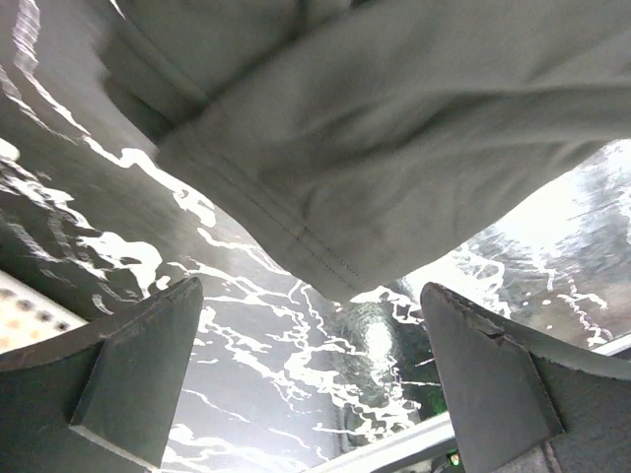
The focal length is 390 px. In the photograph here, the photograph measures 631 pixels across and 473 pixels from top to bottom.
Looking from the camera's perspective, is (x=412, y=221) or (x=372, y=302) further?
(x=372, y=302)

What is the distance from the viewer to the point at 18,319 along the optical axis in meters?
0.19

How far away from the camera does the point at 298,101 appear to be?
5.60 inches

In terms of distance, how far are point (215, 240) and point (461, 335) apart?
14.1 centimetres

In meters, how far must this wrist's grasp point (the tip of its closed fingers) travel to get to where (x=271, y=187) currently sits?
0.05

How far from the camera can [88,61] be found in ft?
0.49

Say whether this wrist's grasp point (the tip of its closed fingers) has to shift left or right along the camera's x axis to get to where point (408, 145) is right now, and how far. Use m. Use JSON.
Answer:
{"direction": "right", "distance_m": 0.039}

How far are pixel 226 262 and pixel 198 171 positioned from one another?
0.208 ft

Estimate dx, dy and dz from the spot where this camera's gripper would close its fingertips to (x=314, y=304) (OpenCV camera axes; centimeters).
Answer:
(0.0, 2.1, 9.6)

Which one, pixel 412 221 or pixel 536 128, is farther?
pixel 412 221

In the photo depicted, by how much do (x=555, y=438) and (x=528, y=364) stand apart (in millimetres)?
14

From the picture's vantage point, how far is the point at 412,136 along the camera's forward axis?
15.6 centimetres

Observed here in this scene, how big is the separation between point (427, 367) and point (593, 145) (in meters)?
0.20

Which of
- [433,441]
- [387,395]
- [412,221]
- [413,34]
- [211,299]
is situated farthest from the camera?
[433,441]

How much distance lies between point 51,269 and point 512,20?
0.25 metres

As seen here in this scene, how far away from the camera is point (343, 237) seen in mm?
188

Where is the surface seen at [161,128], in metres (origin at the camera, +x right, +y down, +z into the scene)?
(-0.067, -0.048, 0.165)

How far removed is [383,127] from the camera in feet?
0.51

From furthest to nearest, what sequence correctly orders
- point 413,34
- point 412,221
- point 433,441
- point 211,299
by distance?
point 433,441 > point 211,299 > point 412,221 > point 413,34

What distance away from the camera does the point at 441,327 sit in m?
0.13

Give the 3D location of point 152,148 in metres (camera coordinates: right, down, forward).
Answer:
(-0.075, -0.042, 0.175)

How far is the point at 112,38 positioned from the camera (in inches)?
5.77

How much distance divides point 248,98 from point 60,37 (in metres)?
0.08

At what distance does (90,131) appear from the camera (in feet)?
0.55

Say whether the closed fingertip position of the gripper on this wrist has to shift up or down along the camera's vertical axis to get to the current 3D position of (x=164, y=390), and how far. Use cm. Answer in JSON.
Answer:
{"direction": "down", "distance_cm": 2.5}

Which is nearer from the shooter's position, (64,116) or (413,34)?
(413,34)

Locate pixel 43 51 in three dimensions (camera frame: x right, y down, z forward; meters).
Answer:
(-0.106, -0.073, 0.148)
